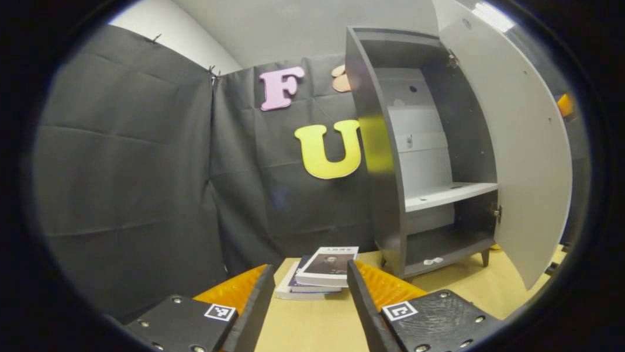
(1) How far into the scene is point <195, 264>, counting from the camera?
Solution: That's 28.8 in.
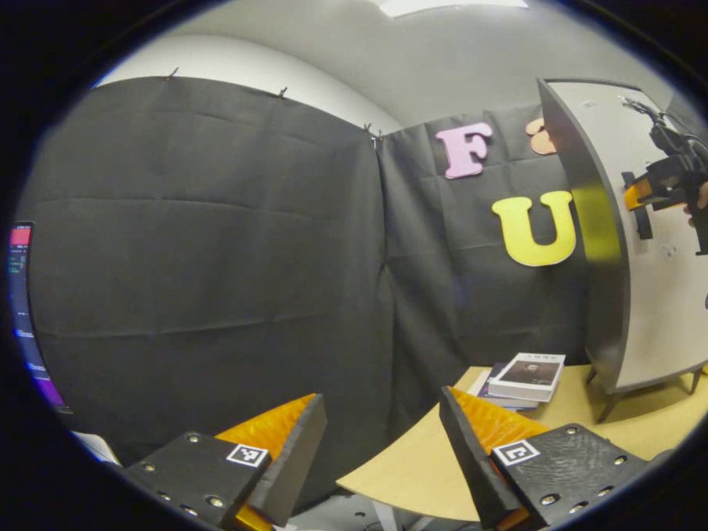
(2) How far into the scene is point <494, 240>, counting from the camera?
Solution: That's 39.1 in.
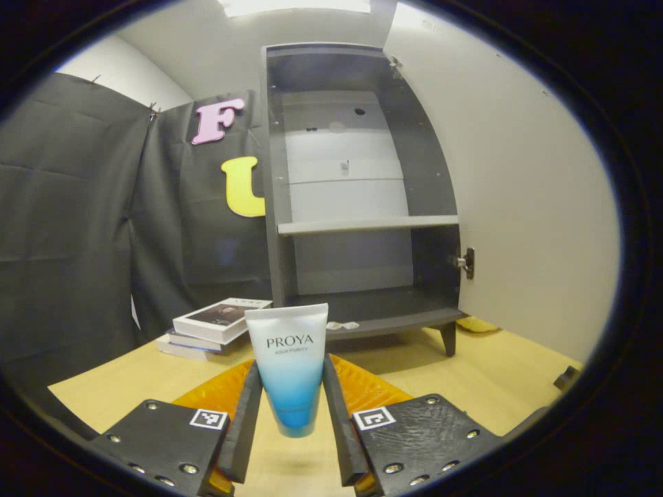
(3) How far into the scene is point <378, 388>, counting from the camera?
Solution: That's 3.7 in.
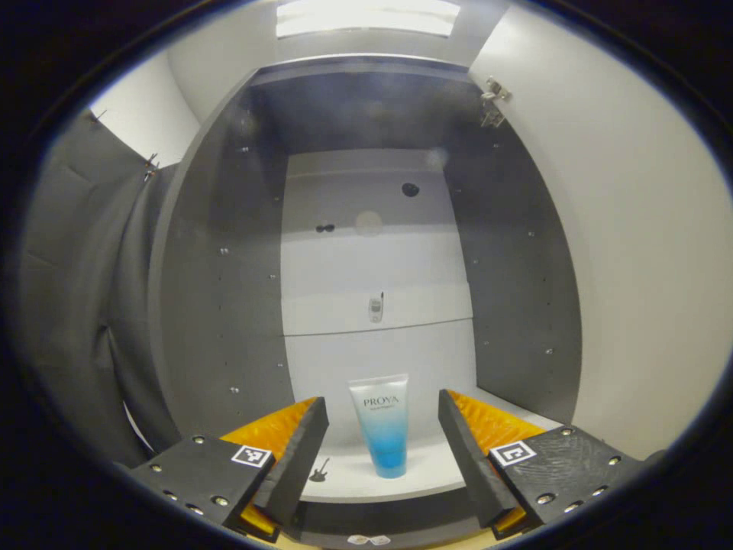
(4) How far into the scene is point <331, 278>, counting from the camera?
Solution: That's 19.2 in.
